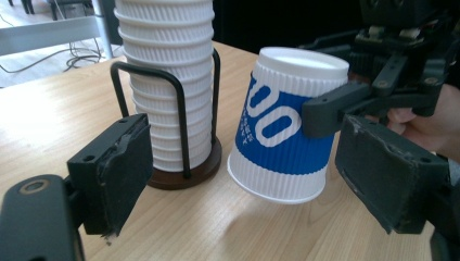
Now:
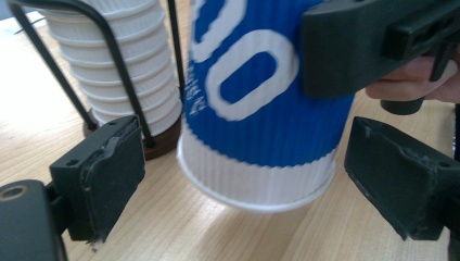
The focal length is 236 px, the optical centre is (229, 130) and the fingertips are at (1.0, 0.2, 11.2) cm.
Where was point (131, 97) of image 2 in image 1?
[183, 137]
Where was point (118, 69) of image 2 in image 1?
[179, 116]
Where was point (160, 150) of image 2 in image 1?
[193, 182]
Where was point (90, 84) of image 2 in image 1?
[154, 125]
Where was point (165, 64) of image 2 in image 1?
[206, 115]
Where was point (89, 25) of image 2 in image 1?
[166, 86]
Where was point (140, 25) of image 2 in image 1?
[198, 87]
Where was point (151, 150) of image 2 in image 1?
[187, 181]
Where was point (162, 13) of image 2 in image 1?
[211, 78]
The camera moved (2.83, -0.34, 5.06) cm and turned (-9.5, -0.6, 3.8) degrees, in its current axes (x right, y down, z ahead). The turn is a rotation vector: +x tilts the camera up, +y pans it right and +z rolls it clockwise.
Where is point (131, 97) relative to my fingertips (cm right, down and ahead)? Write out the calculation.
Same point in image 1: (183, 137)
Lens distortion: small
Without the rotation = (183, 137) rotated by (9.5, 0.6, -3.8) degrees = (184, 101)
Disparity in x = 184 − 131 = 53 px
Pixels from centre = 184 − 229 = -45 px
Depth = (focal length × move right − pixels from centre × move ahead) ÷ disparity = (236 × 2.83 − (-45) × 5.06) ÷ 53 = (667.88 − (-227.7)) ÷ 53 = 895.58 ÷ 53 = 16.9 cm
Right of the camera = (x − centre x) × depth ÷ focal length = (131 − 229) × 16.9 ÷ 236 = -7.0 cm
Down from the camera = (y − centre y) × depth ÷ focal length = (97 − 130) × 16.9 ÷ 236 = -2.4 cm
From the fingertips = (right, down, depth) − fingertips = (-7.0, -2.4, 16.9) − (1.0, 0.2, 11.2) = (-8.0, -2.6, 5.7) cm
Would closing now pinch that exact spot? no
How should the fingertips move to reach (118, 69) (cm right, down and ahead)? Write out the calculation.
Same point in image 1: (179, 116)
Lens distortion: small
Without the rotation = (179, 116) rotated by (9.5, 0.6, -3.8) degrees = (178, 79)
Disparity in x = 178 − 118 = 60 px
Pixels from centre = 178 − 229 = -51 px
Depth = (focal length × move right − pixels from centre × move ahead) ÷ disparity = (236 × 2.83 − (-51) × 5.06) ÷ 60 = (667.88 − (-258.06)) ÷ 60 = 925.94 ÷ 60 = 15.4 cm
Right of the camera = (x − centre x) × depth ÷ focal length = (118 − 229) × 15.4 ÷ 236 = -7.2 cm
Down from the camera = (y − centre y) × depth ÷ focal length = (69 − 130) × 15.4 ÷ 236 = -4.0 cm
From the fingertips = (right, down, depth) − fingertips = (-7.2, -4.0, 15.4) − (1.0, 0.2, 11.2) = (-8.2, -4.2, 4.2) cm
Would closing now pinch that exact spot? no
